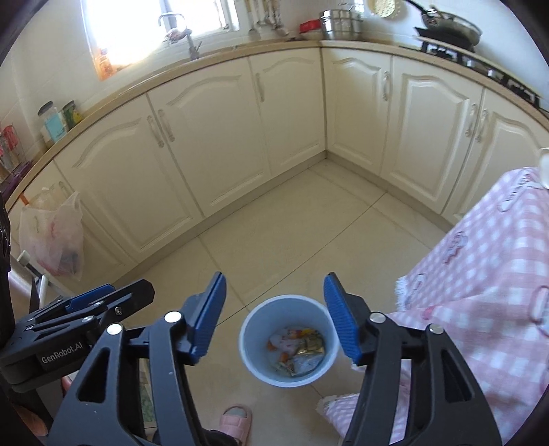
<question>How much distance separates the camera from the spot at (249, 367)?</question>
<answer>421 millimeters</answer>
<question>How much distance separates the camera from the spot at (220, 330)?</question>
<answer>750 millimeters</answer>
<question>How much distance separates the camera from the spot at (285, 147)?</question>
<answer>1107 millimeters</answer>
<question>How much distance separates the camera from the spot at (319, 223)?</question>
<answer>1031 millimeters</answer>
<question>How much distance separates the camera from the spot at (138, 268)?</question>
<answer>950 millimeters</answer>
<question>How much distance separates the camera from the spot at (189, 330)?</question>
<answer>70 millimeters</answer>
